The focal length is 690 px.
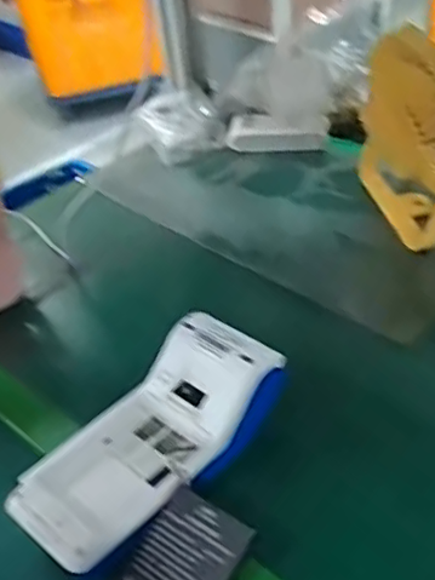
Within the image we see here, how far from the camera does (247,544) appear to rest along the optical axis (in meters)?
0.380

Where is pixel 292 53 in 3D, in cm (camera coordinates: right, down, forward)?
(8.9, -27.8, 82.9)

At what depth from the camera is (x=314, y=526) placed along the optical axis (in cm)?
55.5

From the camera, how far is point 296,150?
80.0 centimetres

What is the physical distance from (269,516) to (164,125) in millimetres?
496

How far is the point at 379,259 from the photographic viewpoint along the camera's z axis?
62.7 centimetres

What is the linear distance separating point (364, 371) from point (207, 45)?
50.0 centimetres

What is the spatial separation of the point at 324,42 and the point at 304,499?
531mm

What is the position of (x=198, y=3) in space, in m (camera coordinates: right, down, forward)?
(-0.023, -0.358, 0.889)

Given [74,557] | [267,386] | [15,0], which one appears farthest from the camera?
[15,0]

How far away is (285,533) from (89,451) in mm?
199

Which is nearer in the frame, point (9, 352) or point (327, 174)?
point (9, 352)

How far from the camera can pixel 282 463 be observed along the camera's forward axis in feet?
1.881

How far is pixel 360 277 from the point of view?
0.617m

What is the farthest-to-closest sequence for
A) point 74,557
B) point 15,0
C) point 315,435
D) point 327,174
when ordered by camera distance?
1. point 15,0
2. point 327,174
3. point 315,435
4. point 74,557

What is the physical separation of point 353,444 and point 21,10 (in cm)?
248.8

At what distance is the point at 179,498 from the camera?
0.416 m

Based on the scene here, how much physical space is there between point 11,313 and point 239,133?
0.334 m

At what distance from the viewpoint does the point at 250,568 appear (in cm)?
38.7

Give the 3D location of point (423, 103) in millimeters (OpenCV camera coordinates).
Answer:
(168, -152, 565)

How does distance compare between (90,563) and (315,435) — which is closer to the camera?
(90,563)

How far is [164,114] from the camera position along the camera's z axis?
33.71 inches

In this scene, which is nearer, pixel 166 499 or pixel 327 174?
pixel 166 499
